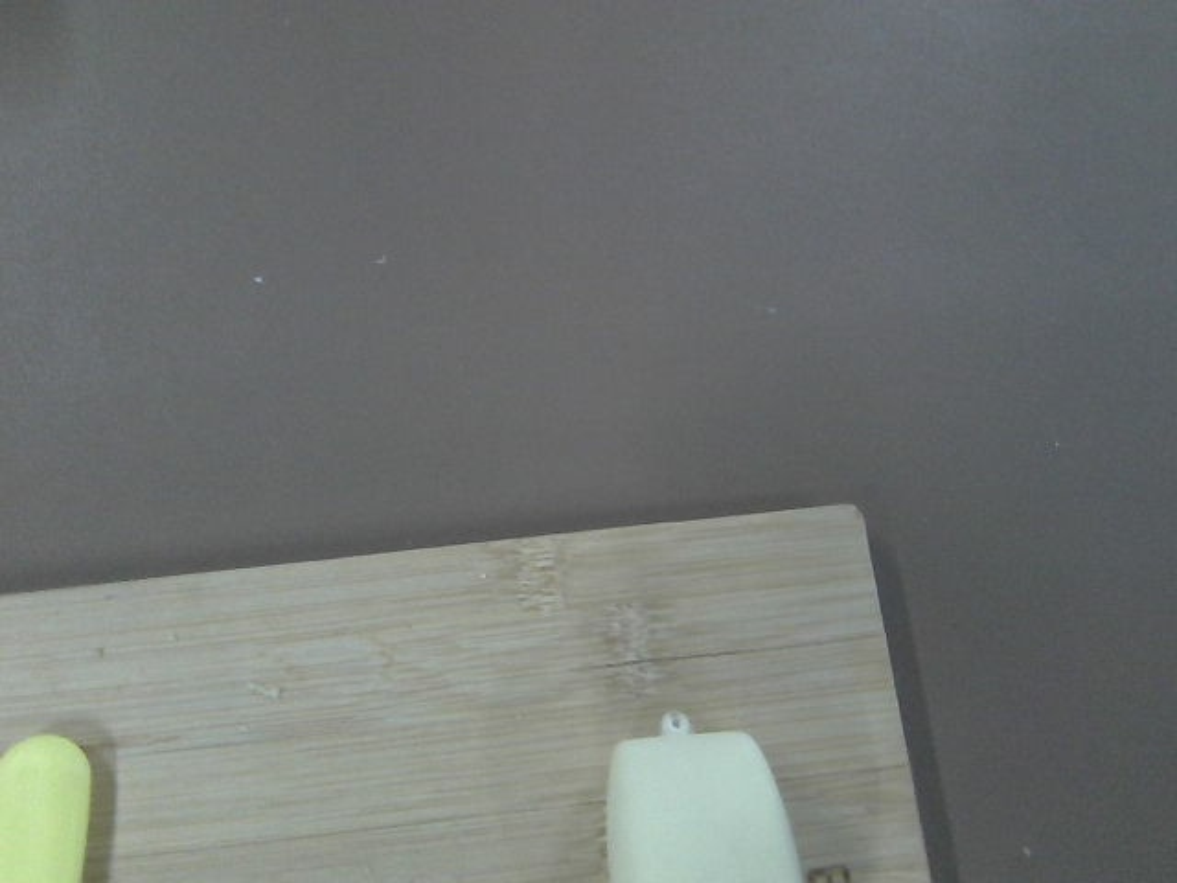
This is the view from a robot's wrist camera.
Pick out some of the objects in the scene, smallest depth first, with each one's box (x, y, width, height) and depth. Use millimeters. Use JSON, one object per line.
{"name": "pale green plastic object", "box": [607, 712, 195, 171], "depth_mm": 174}
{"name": "yellow-green plastic handle", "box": [0, 734, 90, 149], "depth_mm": 194}
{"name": "wooden cutting board", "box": [0, 508, 929, 375], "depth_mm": 206}

